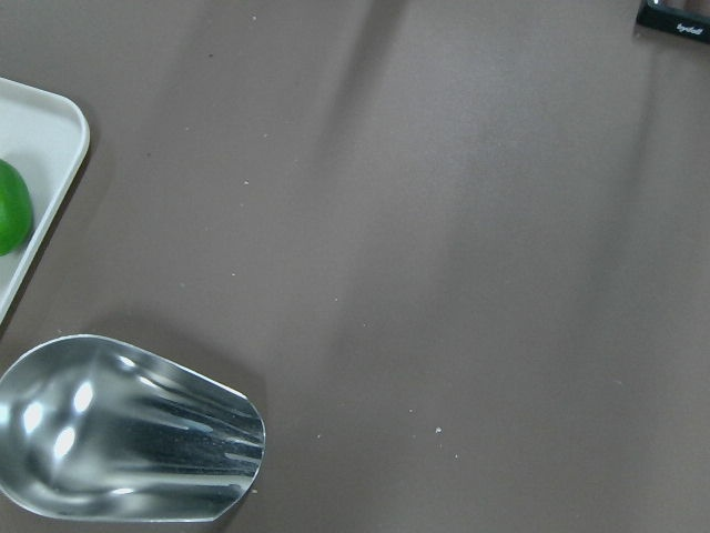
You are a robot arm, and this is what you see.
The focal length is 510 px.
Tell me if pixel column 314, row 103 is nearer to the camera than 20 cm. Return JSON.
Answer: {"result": false}
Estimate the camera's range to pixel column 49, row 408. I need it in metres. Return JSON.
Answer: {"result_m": 0.296}
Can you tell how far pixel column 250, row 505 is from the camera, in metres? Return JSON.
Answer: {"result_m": 0.302}
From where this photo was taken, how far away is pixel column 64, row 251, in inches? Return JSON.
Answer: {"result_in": 13.7}
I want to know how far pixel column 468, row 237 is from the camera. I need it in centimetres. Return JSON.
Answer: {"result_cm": 32.9}
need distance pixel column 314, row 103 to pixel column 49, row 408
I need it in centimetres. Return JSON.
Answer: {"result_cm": 25.4}
